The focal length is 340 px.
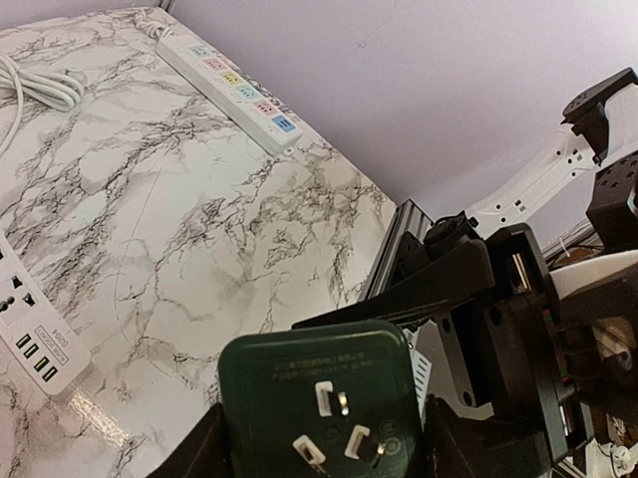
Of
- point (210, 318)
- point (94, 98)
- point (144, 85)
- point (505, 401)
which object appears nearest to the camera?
point (505, 401)

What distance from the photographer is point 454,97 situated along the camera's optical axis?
53.9cm

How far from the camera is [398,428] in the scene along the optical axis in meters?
0.08

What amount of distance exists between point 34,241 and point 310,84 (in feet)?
1.82

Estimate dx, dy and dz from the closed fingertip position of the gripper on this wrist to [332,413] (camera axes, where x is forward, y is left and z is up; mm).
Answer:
(-9, -1, 8)

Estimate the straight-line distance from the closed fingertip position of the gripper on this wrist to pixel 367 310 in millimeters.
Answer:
43

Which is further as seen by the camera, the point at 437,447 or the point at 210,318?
the point at 210,318

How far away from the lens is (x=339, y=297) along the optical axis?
420 millimetres

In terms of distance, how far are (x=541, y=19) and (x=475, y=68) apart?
0.16m

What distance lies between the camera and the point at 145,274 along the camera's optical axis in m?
0.29

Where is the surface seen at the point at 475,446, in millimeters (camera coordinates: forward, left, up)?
(64, -35, -47)

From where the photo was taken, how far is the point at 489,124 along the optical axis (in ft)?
1.78

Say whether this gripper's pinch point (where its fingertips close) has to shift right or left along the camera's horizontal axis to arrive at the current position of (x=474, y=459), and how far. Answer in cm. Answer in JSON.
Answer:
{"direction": "right", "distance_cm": 3.2}

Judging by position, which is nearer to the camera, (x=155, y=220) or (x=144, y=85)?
(x=155, y=220)

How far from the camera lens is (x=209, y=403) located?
0.847 feet

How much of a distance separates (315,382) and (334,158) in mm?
554

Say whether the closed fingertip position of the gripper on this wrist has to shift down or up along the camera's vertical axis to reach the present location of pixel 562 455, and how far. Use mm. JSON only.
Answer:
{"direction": "down", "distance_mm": 26}

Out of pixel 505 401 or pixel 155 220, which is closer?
pixel 505 401

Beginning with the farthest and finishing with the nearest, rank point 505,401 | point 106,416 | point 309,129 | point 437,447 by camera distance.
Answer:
1. point 309,129
2. point 106,416
3. point 505,401
4. point 437,447

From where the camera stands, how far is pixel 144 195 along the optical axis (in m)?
0.33

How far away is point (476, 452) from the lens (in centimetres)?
6.2

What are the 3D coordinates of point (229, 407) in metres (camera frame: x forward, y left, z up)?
(0.081, 0.026, -0.044)

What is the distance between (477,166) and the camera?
23.38 inches

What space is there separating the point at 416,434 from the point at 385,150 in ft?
2.02

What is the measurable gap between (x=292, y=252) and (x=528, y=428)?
1.131 ft

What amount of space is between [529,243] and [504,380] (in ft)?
0.18

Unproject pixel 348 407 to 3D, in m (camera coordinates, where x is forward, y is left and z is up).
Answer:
(0.085, -0.006, -0.044)
